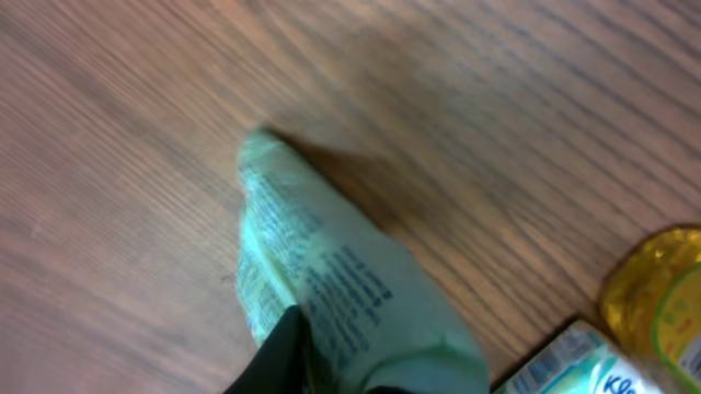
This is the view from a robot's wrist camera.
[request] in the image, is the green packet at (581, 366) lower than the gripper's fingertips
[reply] Yes.
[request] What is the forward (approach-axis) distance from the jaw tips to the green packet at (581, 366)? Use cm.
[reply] 3.3 cm.
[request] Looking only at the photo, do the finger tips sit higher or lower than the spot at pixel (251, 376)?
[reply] Higher.
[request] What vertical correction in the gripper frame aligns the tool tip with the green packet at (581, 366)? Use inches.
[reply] 2.2 in down.
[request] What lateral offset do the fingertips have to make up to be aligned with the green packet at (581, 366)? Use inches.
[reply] 3.8 in right.
